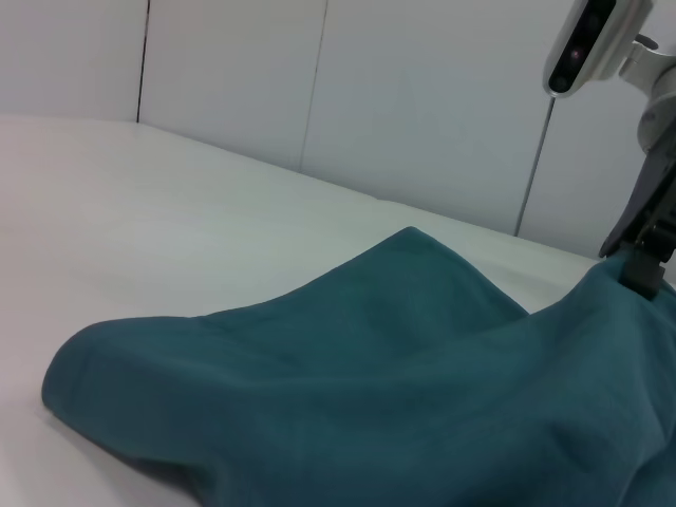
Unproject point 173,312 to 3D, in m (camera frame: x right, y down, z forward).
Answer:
(-0.099, 0.034, 0.404)

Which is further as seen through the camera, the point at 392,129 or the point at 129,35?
the point at 129,35

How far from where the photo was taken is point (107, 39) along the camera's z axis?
3.812ft

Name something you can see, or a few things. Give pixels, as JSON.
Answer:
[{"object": "cloth", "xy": [370, 392]}]

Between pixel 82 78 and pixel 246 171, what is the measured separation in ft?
1.290

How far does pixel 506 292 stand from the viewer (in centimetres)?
59.1

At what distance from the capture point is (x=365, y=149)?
101.1 cm

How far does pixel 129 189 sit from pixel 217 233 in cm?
17.6

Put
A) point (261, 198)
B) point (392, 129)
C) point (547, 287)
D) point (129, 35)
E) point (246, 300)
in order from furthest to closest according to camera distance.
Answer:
point (129, 35) > point (392, 129) > point (261, 198) > point (547, 287) > point (246, 300)

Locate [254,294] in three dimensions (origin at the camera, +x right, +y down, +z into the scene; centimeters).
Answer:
(-5.6, 2.6, 46.4)

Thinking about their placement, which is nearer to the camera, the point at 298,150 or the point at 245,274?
the point at 245,274

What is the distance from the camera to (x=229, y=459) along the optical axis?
213mm

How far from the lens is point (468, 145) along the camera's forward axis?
917mm

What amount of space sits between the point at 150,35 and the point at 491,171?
70.8 centimetres

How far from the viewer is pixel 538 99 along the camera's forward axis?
856mm

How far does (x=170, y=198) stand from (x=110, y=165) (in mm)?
159

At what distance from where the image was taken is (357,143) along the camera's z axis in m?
1.018

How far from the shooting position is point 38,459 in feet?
0.801
